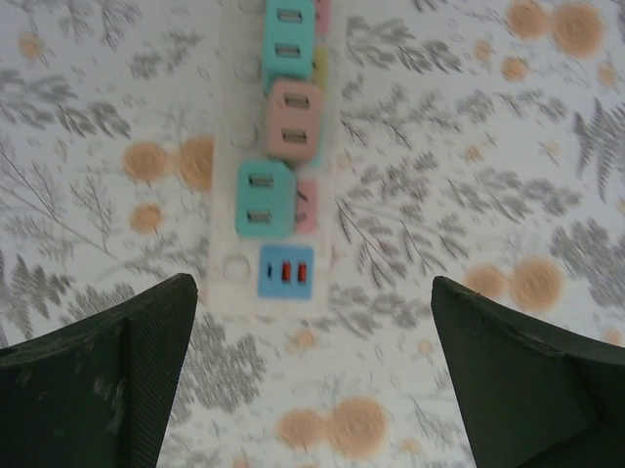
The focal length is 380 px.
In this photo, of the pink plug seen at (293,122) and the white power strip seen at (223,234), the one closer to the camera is the pink plug.
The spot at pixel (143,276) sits 27 centimeters from the camera.
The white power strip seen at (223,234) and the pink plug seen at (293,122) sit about 9 centimeters from each other.
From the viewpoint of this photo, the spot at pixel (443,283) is 13 centimeters away.
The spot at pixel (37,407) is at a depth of 7 centimeters.
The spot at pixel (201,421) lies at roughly 27 centimeters from the camera.
